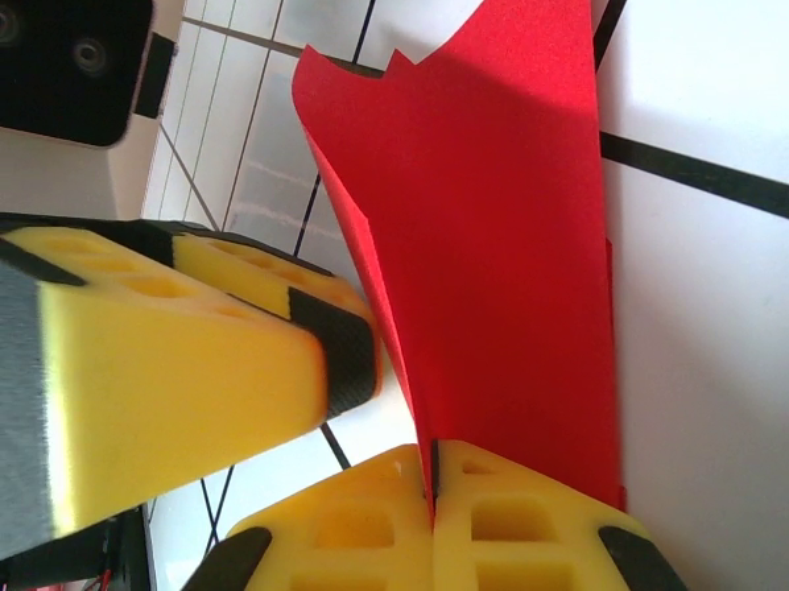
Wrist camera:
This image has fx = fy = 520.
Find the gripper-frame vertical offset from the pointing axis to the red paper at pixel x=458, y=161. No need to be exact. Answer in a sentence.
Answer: Nudge it 2 inches up.
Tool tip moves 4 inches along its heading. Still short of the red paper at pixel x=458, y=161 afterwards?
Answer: No
